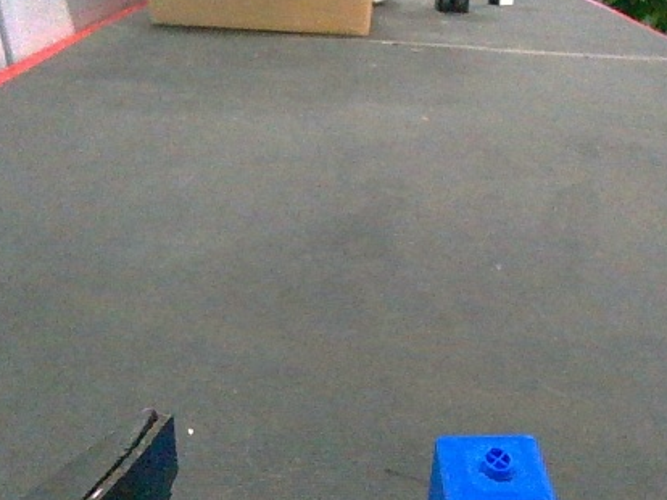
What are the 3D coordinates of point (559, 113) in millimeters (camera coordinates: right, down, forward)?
(342, -206, 962)

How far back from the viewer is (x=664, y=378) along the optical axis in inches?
16.47

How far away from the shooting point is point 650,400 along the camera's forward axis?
399 mm

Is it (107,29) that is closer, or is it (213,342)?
(213,342)

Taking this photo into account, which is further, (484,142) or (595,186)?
(484,142)

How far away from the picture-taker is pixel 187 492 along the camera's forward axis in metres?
0.343

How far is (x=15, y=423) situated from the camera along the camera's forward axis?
1.279ft

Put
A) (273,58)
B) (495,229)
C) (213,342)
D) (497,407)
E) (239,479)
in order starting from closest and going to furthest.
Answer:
(239,479) < (497,407) < (213,342) < (495,229) < (273,58)

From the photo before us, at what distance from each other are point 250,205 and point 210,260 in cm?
11.3

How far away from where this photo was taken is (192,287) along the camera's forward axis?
1.704 feet

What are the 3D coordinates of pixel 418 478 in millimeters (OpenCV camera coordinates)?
(46, 126, 348)

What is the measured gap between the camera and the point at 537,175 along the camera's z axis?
74.3 centimetres

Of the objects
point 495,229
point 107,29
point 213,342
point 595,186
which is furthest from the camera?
point 107,29

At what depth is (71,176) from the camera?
28.22 inches

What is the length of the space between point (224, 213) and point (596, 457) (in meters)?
0.411

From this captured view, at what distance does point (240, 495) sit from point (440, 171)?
0.491 m

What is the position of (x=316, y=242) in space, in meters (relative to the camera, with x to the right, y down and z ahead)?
(-0.015, -0.006, 0.587)

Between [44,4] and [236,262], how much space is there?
92.2cm

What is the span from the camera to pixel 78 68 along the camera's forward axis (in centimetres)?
110.2

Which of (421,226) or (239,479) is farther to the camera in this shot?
(421,226)

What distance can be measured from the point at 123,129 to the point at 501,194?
0.480 metres

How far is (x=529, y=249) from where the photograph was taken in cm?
58.2

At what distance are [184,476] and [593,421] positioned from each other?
243 mm
